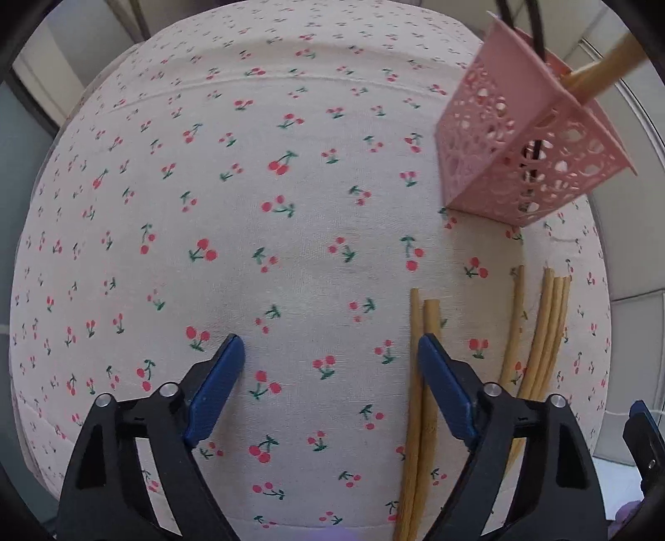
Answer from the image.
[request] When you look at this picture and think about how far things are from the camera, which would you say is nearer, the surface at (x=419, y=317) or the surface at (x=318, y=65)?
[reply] the surface at (x=419, y=317)
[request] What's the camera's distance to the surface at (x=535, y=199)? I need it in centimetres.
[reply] 10.5cm
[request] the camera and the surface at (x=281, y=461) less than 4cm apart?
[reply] no
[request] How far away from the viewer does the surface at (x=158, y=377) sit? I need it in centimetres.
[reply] 10.7cm
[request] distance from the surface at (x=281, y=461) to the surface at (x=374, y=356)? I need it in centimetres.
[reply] 7.5cm
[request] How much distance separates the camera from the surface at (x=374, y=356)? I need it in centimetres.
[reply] 11.9cm
